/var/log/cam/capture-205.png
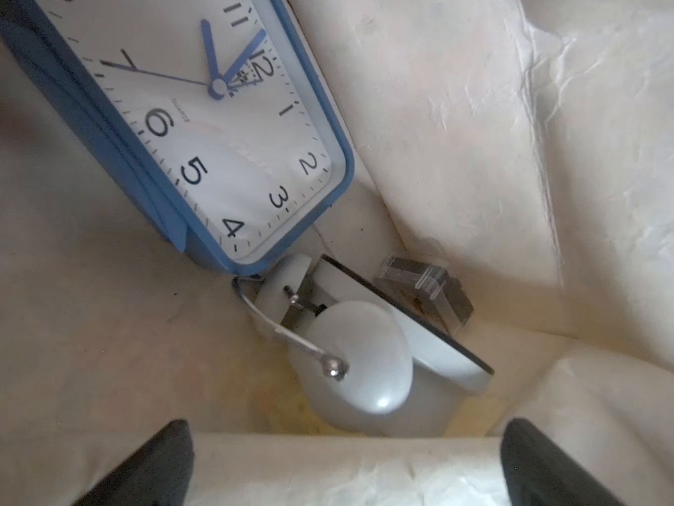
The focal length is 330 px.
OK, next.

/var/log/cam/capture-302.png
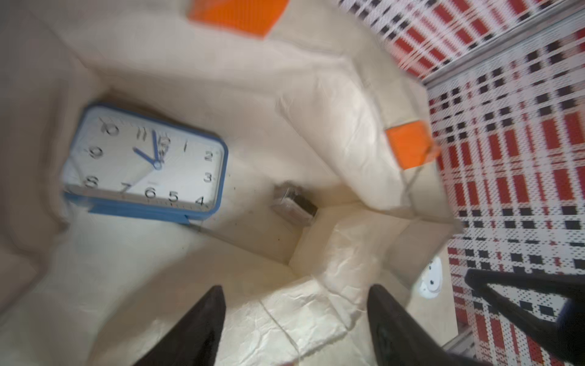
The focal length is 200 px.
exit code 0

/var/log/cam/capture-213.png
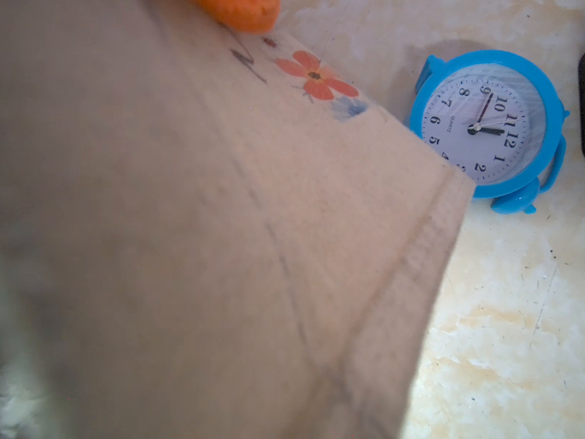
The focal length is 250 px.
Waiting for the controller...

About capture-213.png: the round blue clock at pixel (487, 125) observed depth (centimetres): 17.6
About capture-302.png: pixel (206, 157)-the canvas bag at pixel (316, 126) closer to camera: canvas bag at pixel (316, 126)
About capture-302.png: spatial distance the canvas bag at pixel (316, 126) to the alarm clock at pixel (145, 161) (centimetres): 19.5
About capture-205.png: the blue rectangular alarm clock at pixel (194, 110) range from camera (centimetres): 15.1
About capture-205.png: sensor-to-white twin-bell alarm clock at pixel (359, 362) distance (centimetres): 13.1
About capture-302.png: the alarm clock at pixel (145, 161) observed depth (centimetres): 23.2
